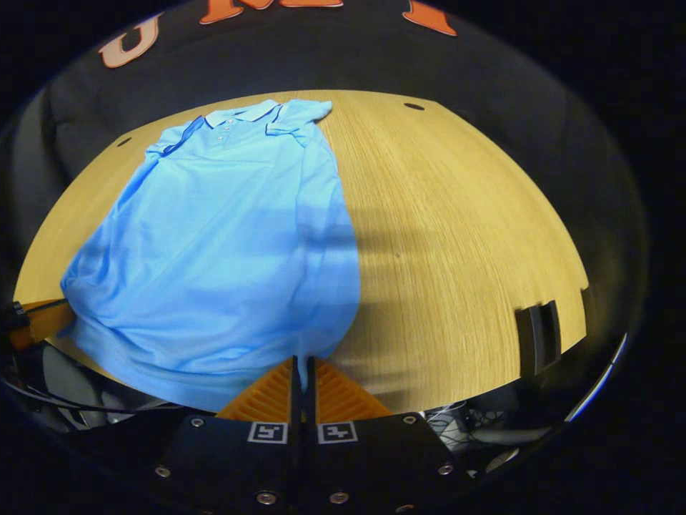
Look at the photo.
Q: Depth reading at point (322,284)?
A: about 15.9 centimetres
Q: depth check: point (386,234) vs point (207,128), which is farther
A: point (207,128)
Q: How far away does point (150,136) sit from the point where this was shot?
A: about 33.5 centimetres
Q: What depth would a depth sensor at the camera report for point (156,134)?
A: about 33.8 centimetres
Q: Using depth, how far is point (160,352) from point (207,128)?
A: about 42.6 centimetres
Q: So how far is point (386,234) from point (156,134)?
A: about 59.1 centimetres
